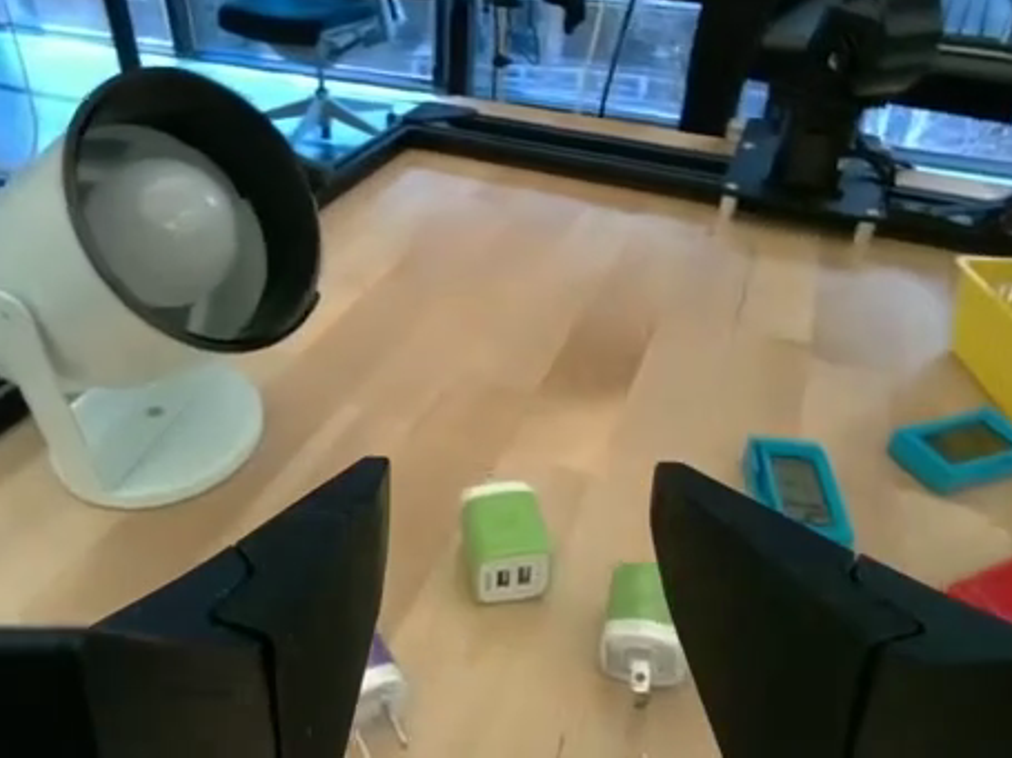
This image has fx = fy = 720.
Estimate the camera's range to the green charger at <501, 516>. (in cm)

Close to 29.6 cm.

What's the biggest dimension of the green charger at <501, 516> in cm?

around 4.7 cm

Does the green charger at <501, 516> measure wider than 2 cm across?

Yes

